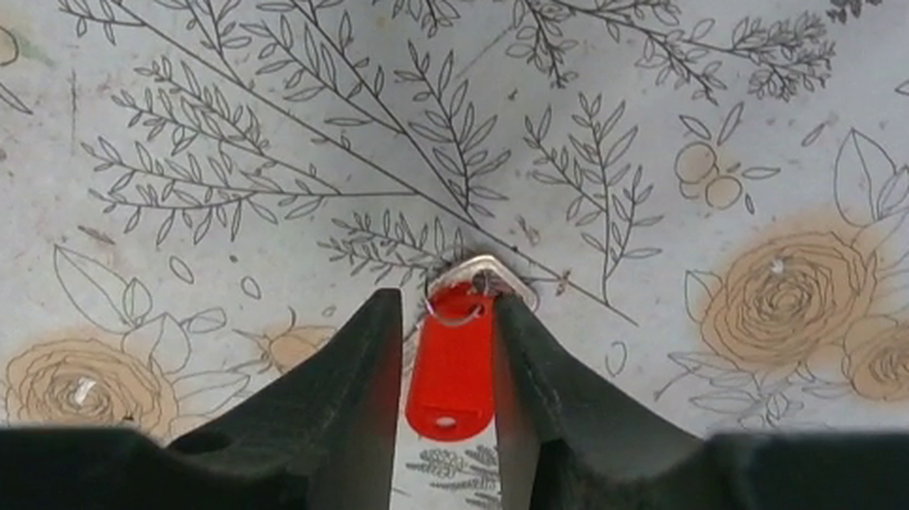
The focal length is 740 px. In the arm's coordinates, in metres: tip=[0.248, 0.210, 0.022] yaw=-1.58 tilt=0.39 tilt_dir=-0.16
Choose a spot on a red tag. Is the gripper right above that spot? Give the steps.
Red tag: at (448, 407)
Going straight down, the gripper lands at: (441, 263)
Error right in the picture ~ 0.001 m
Error up in the picture ~ -0.037 m
Picture right, in the arm's axes = (cos(yaw), sin(yaw)) = (cos(-1.58), sin(-1.58)) = (-0.009, -1.000)
Picture up, in the arm's axes = (-sin(yaw), cos(yaw)) = (1.000, -0.009)
Move = error right * picture right + error up * picture up = 0.001 * (-0.009, -1.000) + (-0.037) * (1.000, -0.009) = (-0.037, -0.001) m
Goal = tip + move = (0.248, 0.210) + (-0.037, -0.001) = (0.211, 0.209) m
Length of the move = sqrt((-0.037)**2 + (-0.001)**2) = 0.037 m
Lined up (within 0.02 m)? 0.037 >= 0.02, so no
